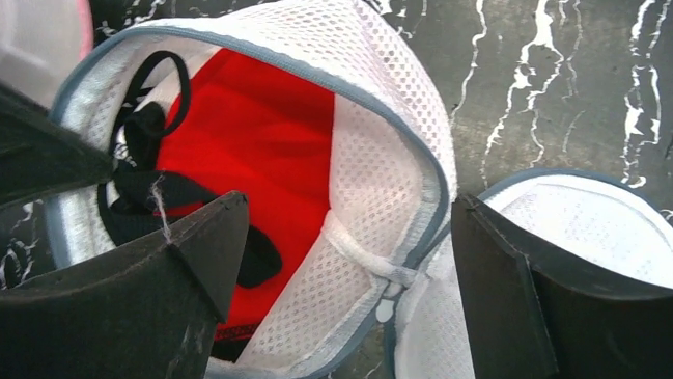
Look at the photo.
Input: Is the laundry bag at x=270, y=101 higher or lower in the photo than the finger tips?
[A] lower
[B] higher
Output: [B] higher
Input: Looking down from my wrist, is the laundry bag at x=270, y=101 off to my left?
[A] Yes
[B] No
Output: [A] Yes
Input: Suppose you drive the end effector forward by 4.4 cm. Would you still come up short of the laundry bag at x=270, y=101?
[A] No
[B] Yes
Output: [B] Yes
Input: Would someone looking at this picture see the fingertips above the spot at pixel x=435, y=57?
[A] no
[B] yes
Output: [A] no
